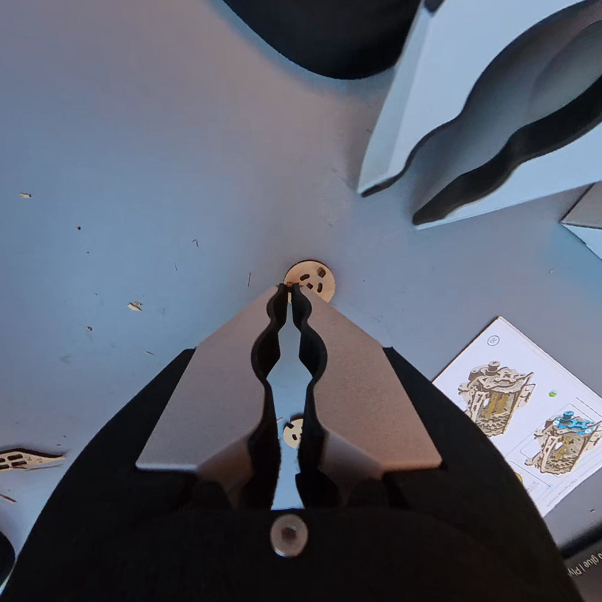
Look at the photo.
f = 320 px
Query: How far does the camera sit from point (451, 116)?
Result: ~0.095 m
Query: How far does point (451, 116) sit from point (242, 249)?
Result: ~0.098 m
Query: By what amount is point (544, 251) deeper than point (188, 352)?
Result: ~0.068 m
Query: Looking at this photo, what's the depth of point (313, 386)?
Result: ~0.082 m
